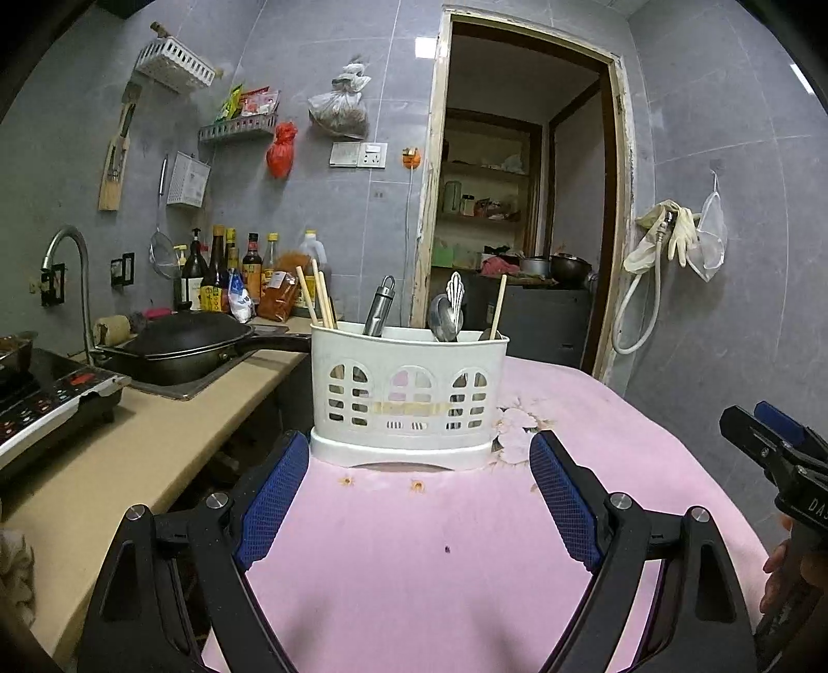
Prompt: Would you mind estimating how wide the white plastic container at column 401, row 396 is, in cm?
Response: 17.1

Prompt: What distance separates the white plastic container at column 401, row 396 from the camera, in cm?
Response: 26.9

